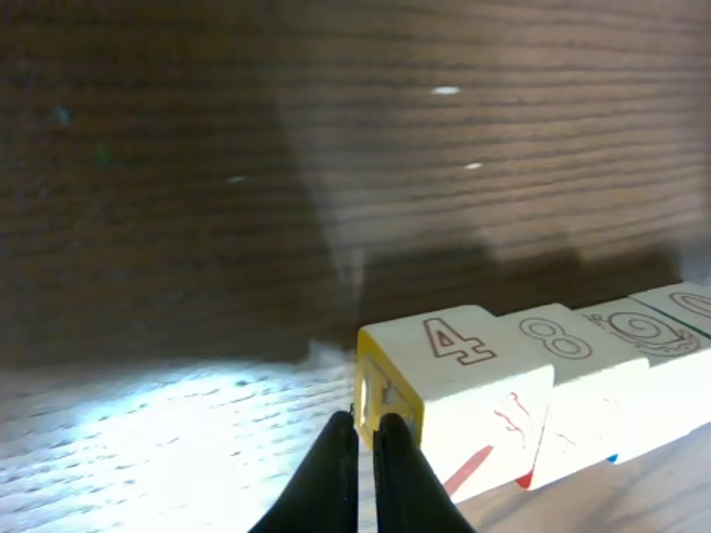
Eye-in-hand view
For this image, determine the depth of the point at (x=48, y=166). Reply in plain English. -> 7.3 cm or so.
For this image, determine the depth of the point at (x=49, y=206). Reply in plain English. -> 7.5 cm or so.
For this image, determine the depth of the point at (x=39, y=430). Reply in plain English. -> 8.8 cm or so.
